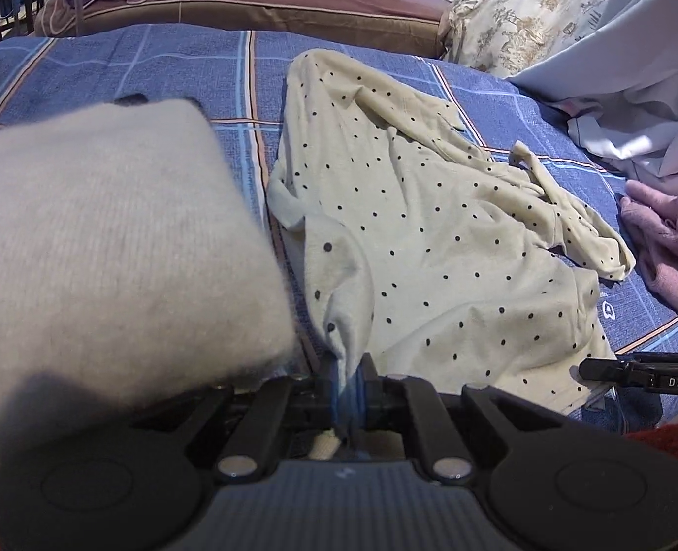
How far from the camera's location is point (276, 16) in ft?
2.506

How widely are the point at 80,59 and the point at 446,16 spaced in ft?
3.485

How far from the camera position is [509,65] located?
83.0cm

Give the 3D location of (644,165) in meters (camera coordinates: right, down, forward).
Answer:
(0.616, -0.221, 0.523)

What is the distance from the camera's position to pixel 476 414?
0.256 ft

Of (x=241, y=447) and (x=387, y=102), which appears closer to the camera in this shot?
(x=241, y=447)

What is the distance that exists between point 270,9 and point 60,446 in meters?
0.997

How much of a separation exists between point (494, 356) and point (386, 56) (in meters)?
0.508

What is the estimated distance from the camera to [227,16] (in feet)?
2.344

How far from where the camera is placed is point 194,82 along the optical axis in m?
0.374

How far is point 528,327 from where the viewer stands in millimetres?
231

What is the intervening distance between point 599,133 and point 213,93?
67.7 cm

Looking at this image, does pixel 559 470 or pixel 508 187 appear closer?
pixel 559 470

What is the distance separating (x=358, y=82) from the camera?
401mm

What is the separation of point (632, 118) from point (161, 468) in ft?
2.839

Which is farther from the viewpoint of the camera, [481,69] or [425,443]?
[481,69]

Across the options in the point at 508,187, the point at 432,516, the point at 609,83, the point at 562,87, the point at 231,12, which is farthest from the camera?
the point at 231,12

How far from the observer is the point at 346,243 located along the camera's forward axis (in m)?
0.198

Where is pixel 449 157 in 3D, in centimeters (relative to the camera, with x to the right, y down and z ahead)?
(12.4, -13.3, 38.6)

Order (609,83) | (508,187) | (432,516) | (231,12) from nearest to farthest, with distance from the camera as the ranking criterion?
(432,516)
(508,187)
(609,83)
(231,12)

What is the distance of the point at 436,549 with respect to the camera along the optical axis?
40 mm

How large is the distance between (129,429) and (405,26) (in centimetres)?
117.5

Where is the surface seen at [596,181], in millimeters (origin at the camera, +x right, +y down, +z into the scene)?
(461, -168, 525)
